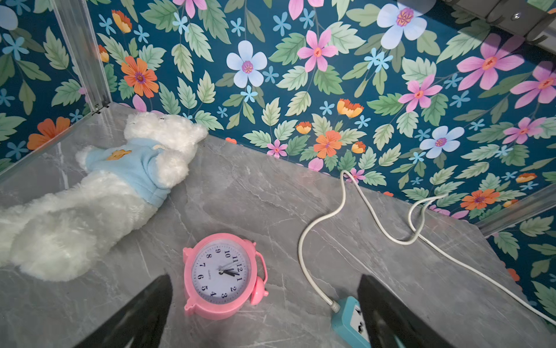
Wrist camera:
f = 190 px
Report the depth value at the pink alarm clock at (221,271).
approx. 11.0 inches

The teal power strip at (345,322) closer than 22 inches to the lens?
yes

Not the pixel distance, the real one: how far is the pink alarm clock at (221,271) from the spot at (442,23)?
approx. 21.1 inches

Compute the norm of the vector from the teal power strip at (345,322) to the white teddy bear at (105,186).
approx. 15.2 inches

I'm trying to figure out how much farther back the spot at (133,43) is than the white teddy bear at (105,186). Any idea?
approx. 6.5 inches

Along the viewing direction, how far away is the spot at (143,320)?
approx. 2.6 inches

